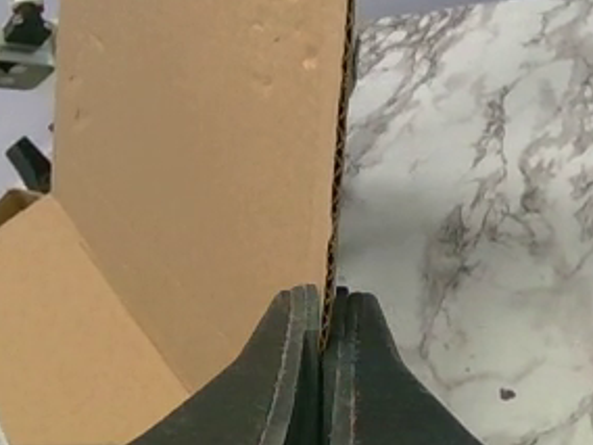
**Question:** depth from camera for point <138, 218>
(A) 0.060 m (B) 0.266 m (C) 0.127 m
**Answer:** (B)

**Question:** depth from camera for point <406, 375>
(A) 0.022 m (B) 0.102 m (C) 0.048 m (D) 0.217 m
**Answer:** (B)

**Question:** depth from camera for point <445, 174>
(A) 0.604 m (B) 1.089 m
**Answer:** (A)

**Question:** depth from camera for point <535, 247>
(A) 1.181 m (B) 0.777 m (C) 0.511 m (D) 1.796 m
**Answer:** (C)

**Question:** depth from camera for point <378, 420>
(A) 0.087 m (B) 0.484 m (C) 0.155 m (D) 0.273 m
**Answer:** (A)

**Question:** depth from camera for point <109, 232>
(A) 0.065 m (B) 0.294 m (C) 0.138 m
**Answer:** (B)

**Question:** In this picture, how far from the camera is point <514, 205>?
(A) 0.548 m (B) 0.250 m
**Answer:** (A)

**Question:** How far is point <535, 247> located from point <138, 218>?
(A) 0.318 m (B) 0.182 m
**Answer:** (A)

